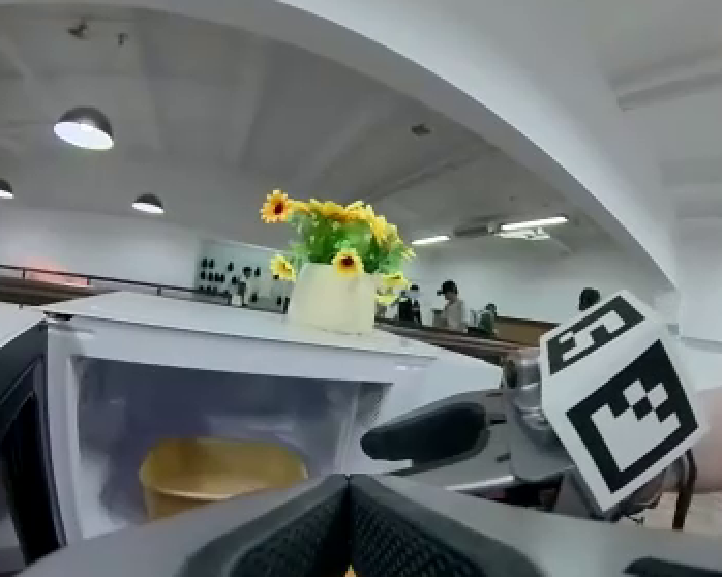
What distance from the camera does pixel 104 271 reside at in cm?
450.1

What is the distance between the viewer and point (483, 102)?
1.329m

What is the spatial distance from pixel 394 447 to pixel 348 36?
4.535ft

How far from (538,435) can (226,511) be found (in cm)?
13.6

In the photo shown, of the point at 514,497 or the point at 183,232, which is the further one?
the point at 183,232

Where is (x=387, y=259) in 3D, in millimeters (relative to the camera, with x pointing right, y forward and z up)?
(30, 352, 33)

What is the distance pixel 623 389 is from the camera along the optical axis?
0.325ft

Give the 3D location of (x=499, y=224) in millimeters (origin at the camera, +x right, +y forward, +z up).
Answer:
(2277, 4928, 1085)

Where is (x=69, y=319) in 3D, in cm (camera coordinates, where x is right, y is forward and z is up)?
(-19.2, 15.9, -1.6)

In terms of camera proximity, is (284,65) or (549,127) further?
(284,65)

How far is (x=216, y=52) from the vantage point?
2.333m

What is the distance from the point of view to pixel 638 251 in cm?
254.3

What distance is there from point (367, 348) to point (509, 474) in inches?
6.33

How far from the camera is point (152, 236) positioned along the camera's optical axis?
4.859 metres

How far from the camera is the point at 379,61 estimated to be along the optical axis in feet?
3.825

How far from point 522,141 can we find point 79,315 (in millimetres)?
1911

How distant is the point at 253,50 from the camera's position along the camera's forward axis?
2341 mm

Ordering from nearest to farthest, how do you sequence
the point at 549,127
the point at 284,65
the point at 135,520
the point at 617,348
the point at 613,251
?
the point at 617,348
the point at 135,520
the point at 549,127
the point at 284,65
the point at 613,251

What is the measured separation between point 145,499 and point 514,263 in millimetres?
6007

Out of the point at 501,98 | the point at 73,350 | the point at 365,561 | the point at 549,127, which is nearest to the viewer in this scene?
the point at 365,561

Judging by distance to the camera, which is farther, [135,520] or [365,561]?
[135,520]

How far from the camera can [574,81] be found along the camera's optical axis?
5.759 ft

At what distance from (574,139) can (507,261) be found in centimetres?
399.4
